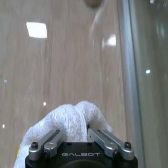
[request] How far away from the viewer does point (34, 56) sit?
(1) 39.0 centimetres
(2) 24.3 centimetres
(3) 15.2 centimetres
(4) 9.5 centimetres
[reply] (1)
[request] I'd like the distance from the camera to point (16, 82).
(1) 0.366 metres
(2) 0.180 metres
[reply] (1)
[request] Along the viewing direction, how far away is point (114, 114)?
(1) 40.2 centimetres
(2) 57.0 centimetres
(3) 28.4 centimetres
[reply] (1)
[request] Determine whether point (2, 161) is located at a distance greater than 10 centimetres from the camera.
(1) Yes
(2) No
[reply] (1)
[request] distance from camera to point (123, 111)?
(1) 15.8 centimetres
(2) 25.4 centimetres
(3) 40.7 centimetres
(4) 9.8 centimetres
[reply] (3)
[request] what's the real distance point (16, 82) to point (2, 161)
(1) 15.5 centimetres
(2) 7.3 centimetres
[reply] (1)
